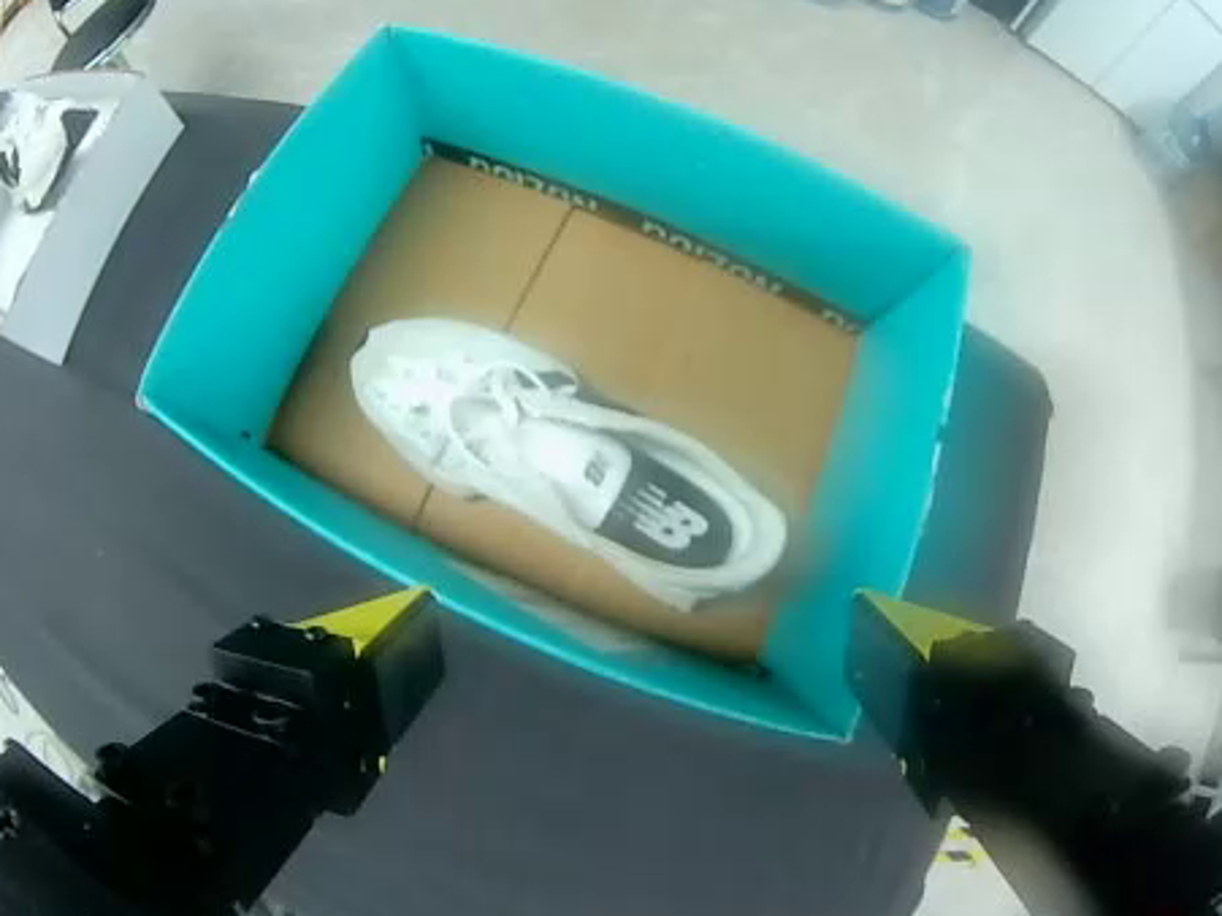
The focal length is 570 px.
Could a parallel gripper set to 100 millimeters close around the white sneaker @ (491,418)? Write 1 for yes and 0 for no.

1

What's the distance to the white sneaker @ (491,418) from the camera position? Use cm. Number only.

30.9

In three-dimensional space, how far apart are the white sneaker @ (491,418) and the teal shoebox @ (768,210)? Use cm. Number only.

21.4

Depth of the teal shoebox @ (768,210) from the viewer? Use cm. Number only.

35.1

